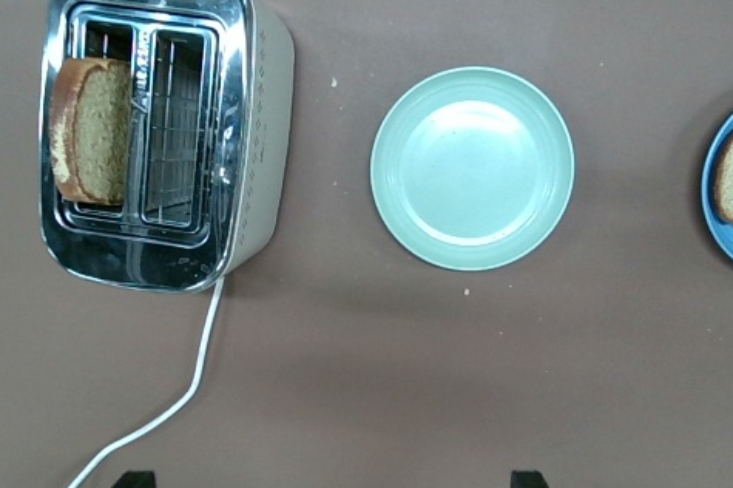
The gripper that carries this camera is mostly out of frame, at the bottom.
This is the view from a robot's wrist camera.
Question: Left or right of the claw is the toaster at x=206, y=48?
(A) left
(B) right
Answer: (A)

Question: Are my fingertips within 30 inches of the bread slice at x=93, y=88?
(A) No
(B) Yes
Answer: (B)

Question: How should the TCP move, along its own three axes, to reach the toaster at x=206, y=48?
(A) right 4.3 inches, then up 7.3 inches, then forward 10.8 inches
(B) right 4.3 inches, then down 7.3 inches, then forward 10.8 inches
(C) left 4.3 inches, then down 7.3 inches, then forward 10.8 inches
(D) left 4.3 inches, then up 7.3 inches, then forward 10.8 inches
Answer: (D)

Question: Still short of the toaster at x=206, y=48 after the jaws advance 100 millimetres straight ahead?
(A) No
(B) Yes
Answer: (B)

